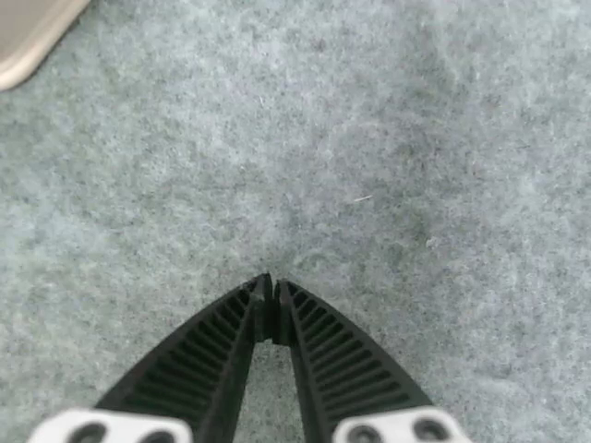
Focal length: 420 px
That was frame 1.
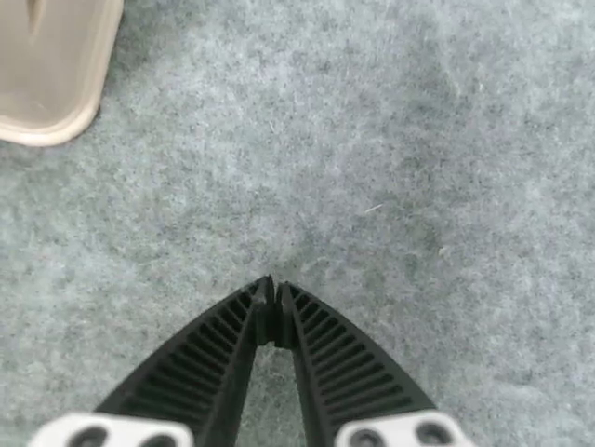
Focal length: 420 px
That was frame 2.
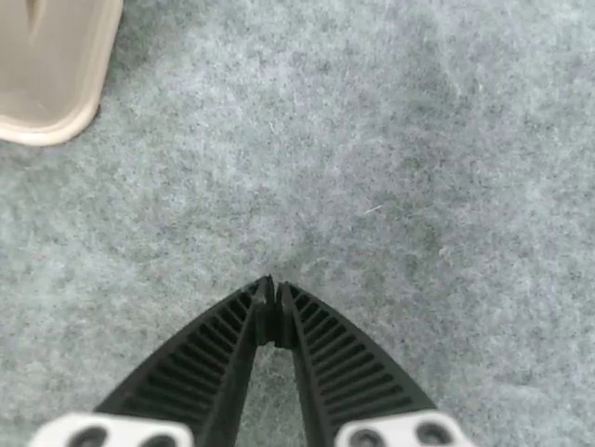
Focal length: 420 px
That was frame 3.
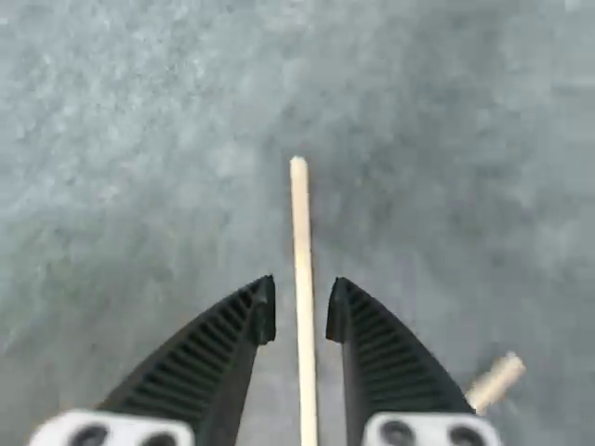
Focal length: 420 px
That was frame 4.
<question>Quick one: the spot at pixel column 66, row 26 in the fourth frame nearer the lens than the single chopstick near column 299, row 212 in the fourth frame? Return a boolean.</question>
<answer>False</answer>
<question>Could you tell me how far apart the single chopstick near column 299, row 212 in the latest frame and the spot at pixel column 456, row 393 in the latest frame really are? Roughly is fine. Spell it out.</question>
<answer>Three inches.</answer>
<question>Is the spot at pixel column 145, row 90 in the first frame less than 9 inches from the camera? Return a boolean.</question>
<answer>True</answer>
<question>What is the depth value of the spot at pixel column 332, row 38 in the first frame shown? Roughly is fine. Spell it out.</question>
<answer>Six inches.</answer>
